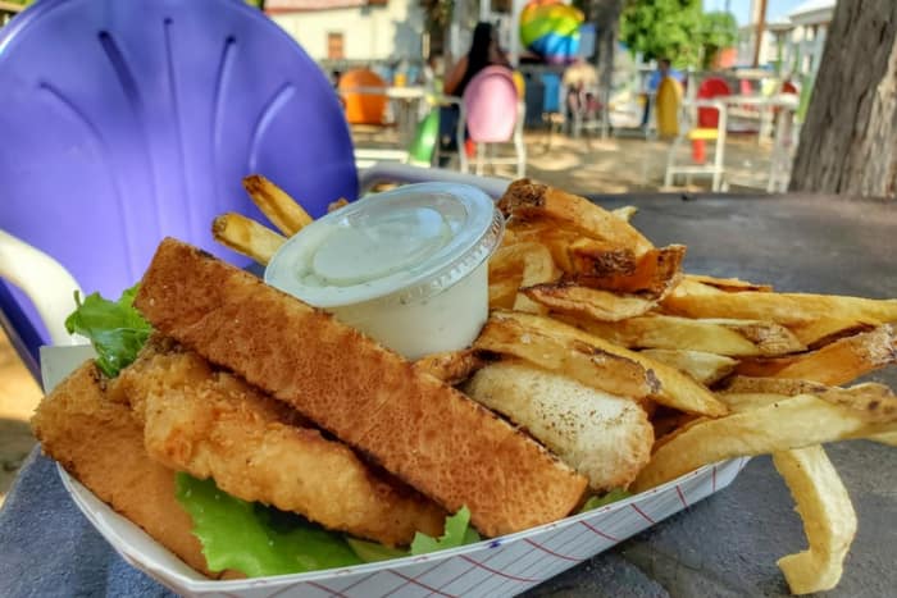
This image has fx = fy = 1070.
The length of the toasted bread slice @ (358, 392) is about 11 centimetres.
The vector from the green lettuce leaf @ (256, 534) to the french fry @ (605, 357) has a length of 10 centimetres.
At its longest, the clear plastic lid @ (388, 247) measures roughly 7 centimetres.
The french fry @ (605, 357) is at a depth of 27 centimetres.
Taking depth into account, the clear plastic lid @ (388, 247) and the toasted bread slice @ (358, 392) are 6 centimetres apart.
